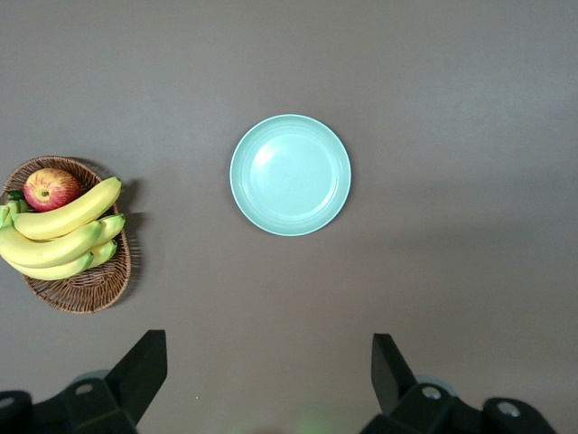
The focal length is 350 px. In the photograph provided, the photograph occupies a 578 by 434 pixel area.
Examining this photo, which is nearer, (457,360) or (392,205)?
(392,205)

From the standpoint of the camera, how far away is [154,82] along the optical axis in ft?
1.892

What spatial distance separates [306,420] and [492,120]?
64.6 centimetres

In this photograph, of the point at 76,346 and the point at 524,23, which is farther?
the point at 76,346

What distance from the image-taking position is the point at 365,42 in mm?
556

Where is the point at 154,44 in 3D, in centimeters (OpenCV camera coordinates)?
(-22.3, -28.7, 56.5)

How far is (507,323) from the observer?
63.5 cm

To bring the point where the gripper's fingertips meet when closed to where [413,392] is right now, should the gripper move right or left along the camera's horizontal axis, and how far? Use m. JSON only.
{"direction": "right", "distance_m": 0.047}

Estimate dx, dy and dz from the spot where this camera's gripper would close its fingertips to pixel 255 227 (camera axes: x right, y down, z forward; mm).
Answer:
(-54, -51, 454)

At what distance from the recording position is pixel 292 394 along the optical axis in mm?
678

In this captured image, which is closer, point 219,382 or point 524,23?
point 524,23

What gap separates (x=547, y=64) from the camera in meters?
0.554

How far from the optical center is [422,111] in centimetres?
57.3

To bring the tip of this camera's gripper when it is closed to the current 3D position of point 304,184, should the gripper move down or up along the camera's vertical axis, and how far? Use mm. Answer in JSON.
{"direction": "up", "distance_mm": 123}

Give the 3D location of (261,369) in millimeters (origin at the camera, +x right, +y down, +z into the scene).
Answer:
(-58, 285, 669)

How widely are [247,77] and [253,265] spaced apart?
32.0 centimetres

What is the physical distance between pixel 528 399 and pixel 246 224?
62.8cm

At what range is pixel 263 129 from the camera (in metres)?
0.574

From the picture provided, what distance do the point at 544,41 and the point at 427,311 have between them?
481 mm

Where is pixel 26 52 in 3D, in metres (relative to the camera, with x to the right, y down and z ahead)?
(-0.438, -0.277, 0.574)

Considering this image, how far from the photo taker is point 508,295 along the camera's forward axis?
2.052 feet

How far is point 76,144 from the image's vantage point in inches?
23.61

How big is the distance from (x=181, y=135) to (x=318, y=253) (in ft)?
1.024

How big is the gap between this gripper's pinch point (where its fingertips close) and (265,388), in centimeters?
57.8

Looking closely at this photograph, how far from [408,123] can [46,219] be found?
59.4cm
